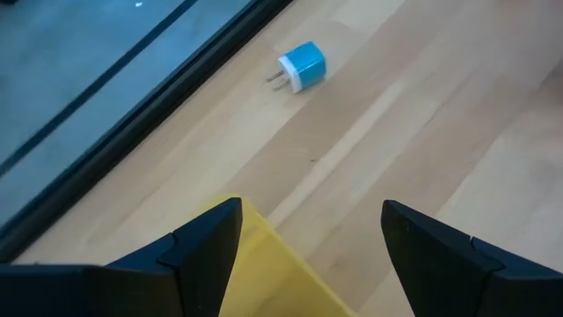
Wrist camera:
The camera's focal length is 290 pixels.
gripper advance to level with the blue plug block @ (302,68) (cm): 15.9
